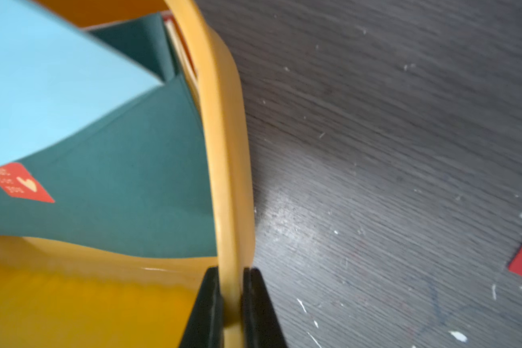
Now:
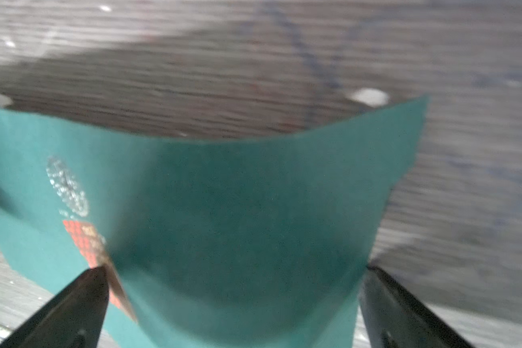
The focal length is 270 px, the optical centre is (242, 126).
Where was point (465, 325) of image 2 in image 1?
out of view
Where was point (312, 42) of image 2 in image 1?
[453, 301]
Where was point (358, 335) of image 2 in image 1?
out of view
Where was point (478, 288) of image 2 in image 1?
out of view
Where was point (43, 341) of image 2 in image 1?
on the gripper
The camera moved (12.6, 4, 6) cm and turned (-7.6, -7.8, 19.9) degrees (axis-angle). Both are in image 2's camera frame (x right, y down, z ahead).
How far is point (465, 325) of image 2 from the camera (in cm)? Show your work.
Match in image 1: out of view, so can't triangulate
Depth by eye ≈ 8.8 cm
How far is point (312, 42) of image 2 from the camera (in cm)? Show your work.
Match in image 1: (453, 301)
Lens distortion: small, but non-square pixels can throw off triangulation
Depth by eye ≈ 6.6 cm
